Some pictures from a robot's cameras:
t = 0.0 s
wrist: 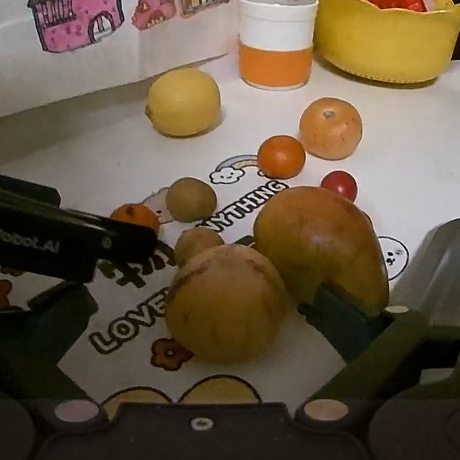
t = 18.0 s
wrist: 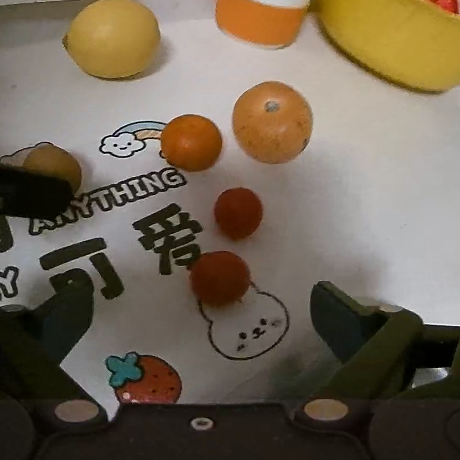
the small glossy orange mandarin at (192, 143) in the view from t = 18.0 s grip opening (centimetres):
3.4
